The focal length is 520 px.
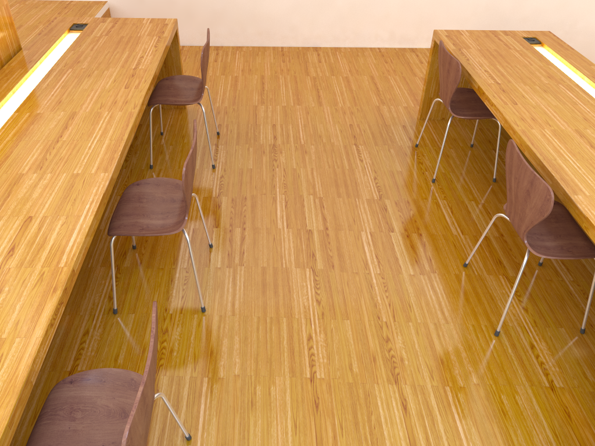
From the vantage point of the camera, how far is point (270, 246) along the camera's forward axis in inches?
97.9

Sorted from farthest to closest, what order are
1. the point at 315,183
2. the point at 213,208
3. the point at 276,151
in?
the point at 276,151 → the point at 315,183 → the point at 213,208

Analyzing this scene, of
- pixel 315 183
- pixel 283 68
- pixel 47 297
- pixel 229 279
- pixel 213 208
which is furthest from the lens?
pixel 283 68

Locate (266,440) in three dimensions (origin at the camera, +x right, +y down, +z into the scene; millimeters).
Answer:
(-101, 721, 1708)

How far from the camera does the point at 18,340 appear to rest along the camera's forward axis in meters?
1.26

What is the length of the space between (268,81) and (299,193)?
1.55 m

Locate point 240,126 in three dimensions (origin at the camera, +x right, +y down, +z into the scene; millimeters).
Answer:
(-382, -642, 3441)

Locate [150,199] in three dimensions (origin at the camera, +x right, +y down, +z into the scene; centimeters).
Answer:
(-61, -10, 213)

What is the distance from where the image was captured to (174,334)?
2.05 m

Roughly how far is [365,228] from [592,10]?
12.0ft

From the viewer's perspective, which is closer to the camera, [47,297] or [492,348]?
[47,297]

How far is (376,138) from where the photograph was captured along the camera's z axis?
3.37m

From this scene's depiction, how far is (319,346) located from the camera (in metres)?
2.02

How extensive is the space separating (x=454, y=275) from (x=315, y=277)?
64 cm

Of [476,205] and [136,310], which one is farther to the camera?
[476,205]

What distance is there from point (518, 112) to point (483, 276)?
760 mm

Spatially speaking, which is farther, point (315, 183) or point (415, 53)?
point (415, 53)

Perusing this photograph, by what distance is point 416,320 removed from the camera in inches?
84.3

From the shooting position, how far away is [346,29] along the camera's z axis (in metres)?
4.63

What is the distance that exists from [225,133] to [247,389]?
6.34ft

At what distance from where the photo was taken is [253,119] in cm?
353

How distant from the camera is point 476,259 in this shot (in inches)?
96.6

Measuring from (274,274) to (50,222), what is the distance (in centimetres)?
101
